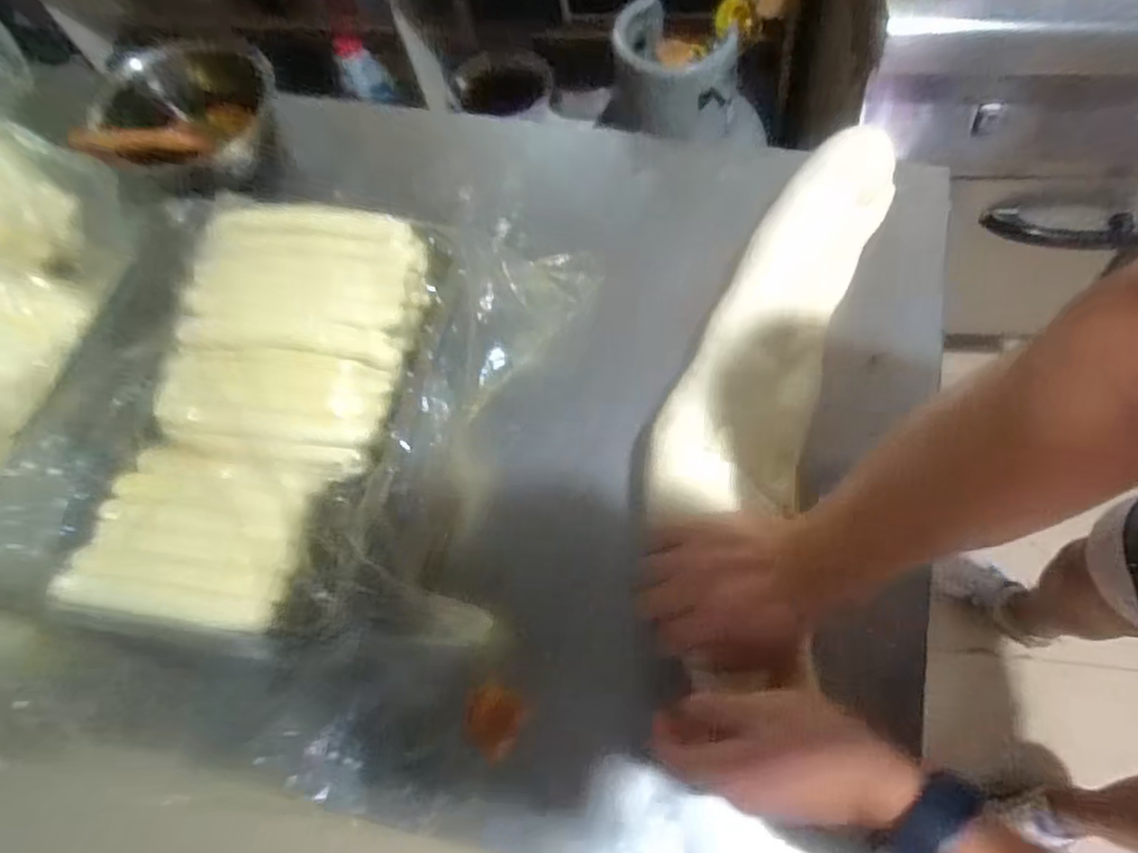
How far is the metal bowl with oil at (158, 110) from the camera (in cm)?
71.1
